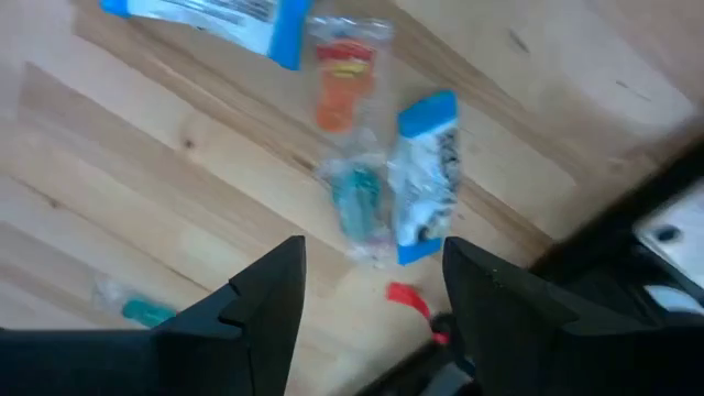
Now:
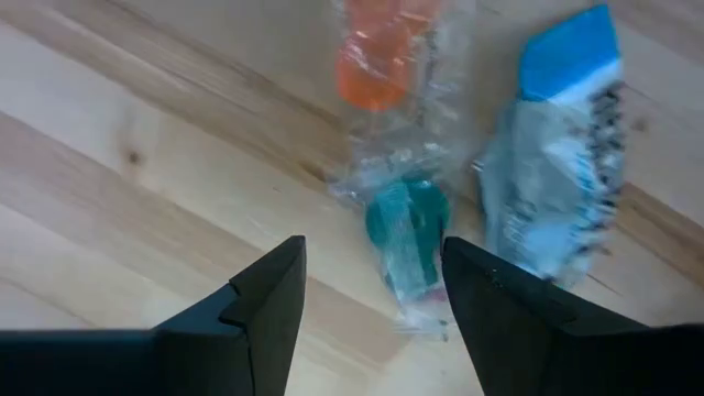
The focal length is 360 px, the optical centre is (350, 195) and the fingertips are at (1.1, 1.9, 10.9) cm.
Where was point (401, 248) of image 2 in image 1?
[352, 210]
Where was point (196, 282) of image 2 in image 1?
[221, 225]
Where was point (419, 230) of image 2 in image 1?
[362, 200]
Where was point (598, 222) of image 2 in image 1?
[447, 199]
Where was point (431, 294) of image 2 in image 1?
[368, 239]
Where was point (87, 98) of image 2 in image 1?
[164, 107]
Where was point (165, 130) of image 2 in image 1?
[212, 130]
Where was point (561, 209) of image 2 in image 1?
[430, 191]
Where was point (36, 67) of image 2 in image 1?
[136, 86]
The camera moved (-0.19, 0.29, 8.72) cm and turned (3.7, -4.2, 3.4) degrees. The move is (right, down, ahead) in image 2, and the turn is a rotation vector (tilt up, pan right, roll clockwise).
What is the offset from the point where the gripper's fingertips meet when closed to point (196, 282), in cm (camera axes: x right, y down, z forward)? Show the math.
Match in image 1: (221, 225)
Lens distortion: small
Without the rotation = (221, 225) rotated by (-3.7, 4.2, -3.4) degrees = (252, 254)
Disparity in x = 252 - 196 = 56 px
Pixels from centre = 252 - 350 = -98 px
Depth = (focal length · move right - pixels from centre · move ahead) / disparity = (360 · (-0.19) - (-98) · 8.72) / 56 = (-68.4 - (-854.56)) / 56 = 786.16 / 56 = 14.0 cm
Right of the camera = (x - centre x) · depth / focal length = (196 - 350) · 14.0 / 360 = -6.0 cm
Down from the camera = (y - centre y) · depth / focal length = (282 - 195) · 14.0 / 360 = 3.4 cm
Offset = (right, down, depth) - fingertips = (-6.0, 3.4, 14.0) - (1.1, 1.9, 10.9) = (-7.1, 1.5, 3.1) cm
Is that point where the fingertips would close? no
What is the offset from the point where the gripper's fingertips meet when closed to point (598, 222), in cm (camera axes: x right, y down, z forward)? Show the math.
Match in image 1: (447, 199)
Lens distortion: small
Without the rotation = (447, 199) rotated by (-3.7, 4.2, -3.4) degrees = (477, 216)
Disparity in x = 477 - 598 = -121 px
Pixels from centre = 477 - 350 = 127 px
Depth = (focal length · move right - pixels from centre · move ahead) / disparity = (360 · (-0.19) - 127 · 8.72) / (-121) = (-68.4 - 1107.44) / (-121) = -1175.84 / (-121) = 9.7 cm
Right of the camera = (x - centre x) · depth / focal length = (598 - 350) · 9.7 / 360 = 6.7 cm
Down from the camera = (y - centre y) · depth / focal length = (222 - 195) · 9.7 / 360 = 0.7 cm
Offset = (right, down, depth) - fingertips = (6.7, 0.7, 9.7) - (1.1, 1.9, 10.9) = (5.6, -1.2, -1.2) cm
Is that point where the fingertips would close? no
